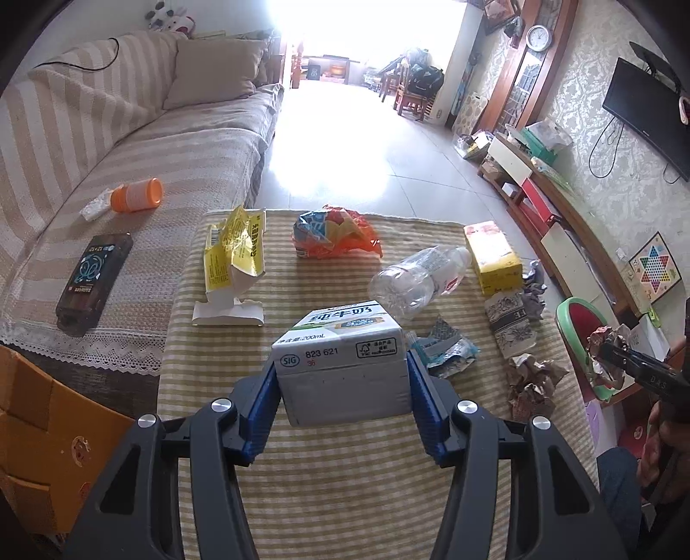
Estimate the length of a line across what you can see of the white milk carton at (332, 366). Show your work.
True size ≈ 4.9 cm
Opposite edges: (277, 376), (406, 355)
Apparent size = sqrt((406 - 277)^2 + (376 - 355)^2) = 131 px
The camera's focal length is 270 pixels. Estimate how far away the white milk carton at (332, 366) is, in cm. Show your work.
Depth = focal length * true size / apparent size = 270 * 4.9 / 131 = 10.1 cm
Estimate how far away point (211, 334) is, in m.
0.238
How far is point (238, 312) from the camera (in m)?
0.251
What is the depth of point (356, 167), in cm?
141.6
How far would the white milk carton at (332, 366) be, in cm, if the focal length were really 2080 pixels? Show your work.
Depth = focal length * true size / apparent size = 2080 * 4.9 / 131 = 77.8 cm
